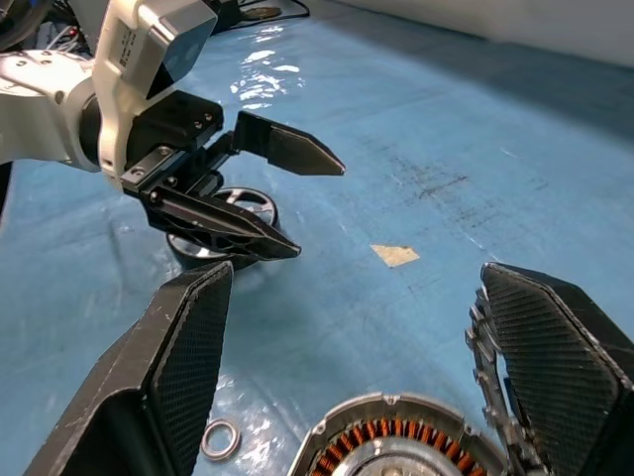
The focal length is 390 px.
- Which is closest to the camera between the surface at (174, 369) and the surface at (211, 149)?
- the surface at (174, 369)
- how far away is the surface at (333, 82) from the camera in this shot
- 55.7 cm
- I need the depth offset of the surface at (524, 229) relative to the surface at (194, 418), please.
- 22.1 cm
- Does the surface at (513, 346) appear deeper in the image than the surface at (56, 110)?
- no
